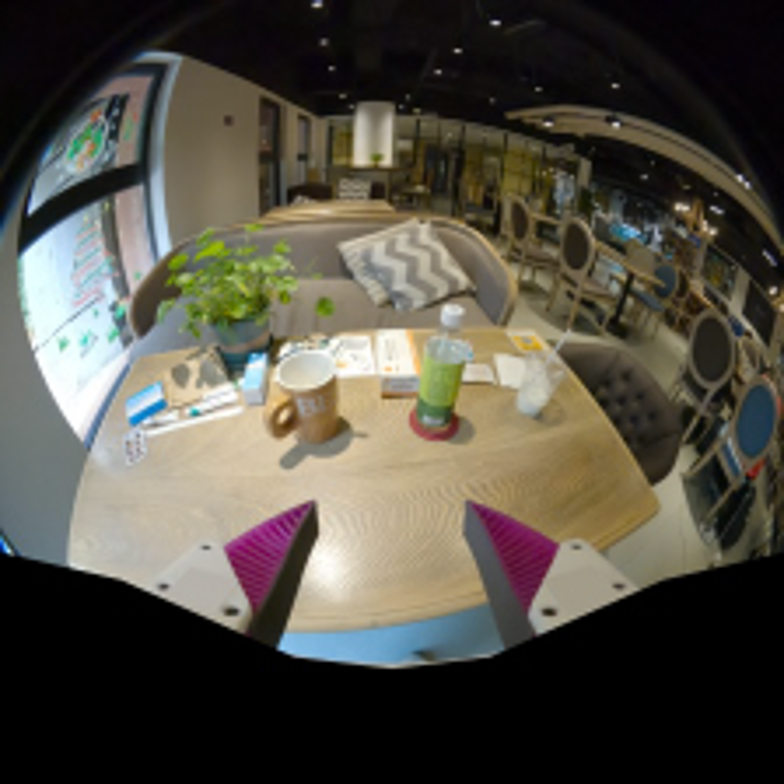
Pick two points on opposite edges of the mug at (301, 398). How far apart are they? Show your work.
Physical size: about 13.6 cm
Edge pixels: (301, 351), (301, 439)
Size in pixels = 439 - 351 = 88 px
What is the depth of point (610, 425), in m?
0.551
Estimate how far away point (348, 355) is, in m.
0.668
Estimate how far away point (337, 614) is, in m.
0.290
